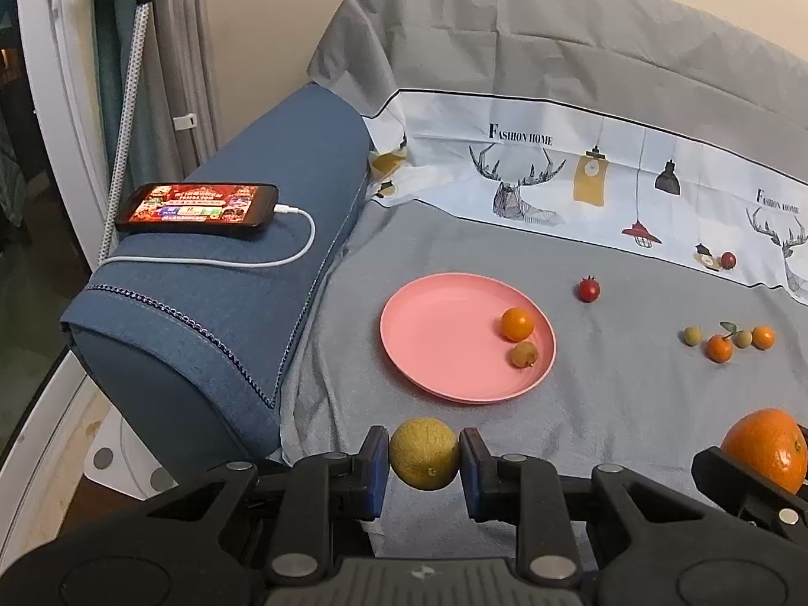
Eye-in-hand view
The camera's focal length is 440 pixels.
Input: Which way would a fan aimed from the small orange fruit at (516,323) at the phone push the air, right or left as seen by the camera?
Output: Left
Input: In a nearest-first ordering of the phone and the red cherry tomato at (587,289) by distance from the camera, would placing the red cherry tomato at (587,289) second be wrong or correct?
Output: Correct
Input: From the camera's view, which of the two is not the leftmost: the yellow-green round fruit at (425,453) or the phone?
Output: The yellow-green round fruit
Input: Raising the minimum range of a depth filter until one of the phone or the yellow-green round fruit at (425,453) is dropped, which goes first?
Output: The yellow-green round fruit
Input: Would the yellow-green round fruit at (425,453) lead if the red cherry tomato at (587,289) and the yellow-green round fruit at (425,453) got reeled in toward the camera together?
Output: Yes
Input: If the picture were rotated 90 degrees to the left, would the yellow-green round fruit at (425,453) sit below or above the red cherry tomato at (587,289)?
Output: Below
